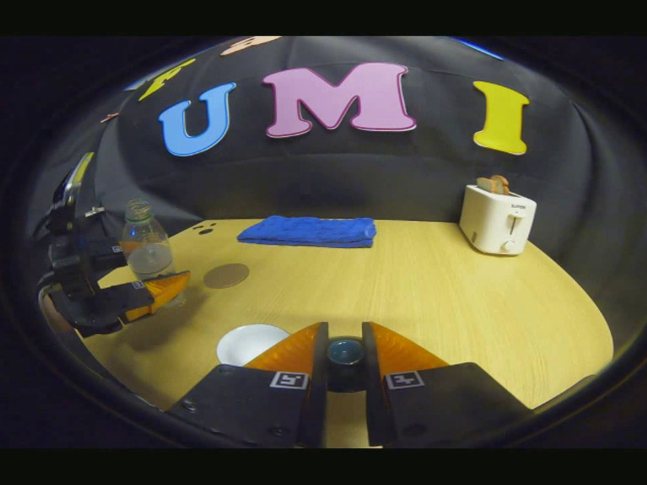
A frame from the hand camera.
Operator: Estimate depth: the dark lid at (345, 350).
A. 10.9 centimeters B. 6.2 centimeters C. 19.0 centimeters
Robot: A
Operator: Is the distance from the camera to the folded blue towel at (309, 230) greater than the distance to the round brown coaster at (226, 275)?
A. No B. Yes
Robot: B
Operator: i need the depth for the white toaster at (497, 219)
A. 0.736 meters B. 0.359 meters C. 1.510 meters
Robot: B
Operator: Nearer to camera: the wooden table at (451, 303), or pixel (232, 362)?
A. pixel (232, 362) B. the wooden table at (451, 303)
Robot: A
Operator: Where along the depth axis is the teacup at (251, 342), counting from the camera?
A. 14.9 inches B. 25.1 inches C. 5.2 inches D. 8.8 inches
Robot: D
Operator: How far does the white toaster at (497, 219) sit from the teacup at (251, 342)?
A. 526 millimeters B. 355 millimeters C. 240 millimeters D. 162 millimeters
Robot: A
